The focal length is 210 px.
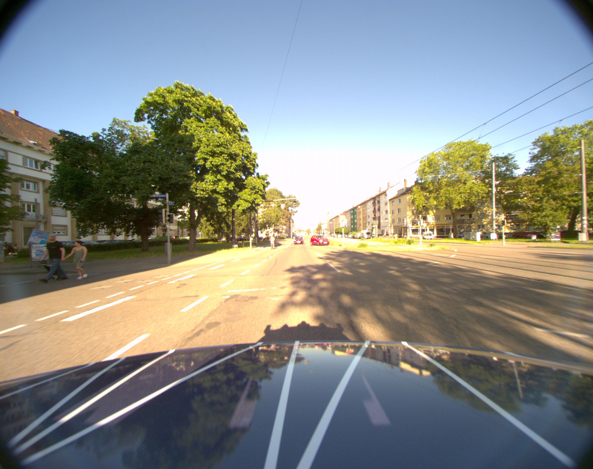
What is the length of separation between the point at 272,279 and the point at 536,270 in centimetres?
1017

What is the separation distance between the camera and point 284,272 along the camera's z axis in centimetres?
905

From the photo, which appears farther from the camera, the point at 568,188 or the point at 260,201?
the point at 568,188

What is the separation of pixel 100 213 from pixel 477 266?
79.8 feet

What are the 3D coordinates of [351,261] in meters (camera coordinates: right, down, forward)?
(3.12, 1.39, 11.98)

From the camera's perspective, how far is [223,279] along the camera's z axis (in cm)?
803

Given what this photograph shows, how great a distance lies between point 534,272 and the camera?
7.76m

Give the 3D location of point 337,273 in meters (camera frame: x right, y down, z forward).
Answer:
(1.64, 1.48, 8.51)

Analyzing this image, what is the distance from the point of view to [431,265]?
9684 mm

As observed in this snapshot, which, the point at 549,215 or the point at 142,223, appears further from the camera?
the point at 549,215

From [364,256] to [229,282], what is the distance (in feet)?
30.9

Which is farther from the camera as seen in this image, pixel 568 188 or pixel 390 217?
pixel 390 217

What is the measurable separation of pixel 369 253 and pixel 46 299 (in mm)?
15887

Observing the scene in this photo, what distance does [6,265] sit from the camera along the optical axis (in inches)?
519

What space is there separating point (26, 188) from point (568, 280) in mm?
57157

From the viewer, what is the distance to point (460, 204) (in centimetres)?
4841

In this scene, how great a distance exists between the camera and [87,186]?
16.1 meters

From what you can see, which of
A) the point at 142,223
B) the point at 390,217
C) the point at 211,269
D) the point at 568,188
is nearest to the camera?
the point at 211,269

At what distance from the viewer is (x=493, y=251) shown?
15581mm

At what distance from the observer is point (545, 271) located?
7814 millimetres

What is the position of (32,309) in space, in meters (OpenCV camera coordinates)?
(-6.53, 1.77, 5.13)

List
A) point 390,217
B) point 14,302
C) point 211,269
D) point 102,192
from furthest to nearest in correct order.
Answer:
1. point 390,217
2. point 102,192
3. point 211,269
4. point 14,302

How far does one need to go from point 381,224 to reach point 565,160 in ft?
148
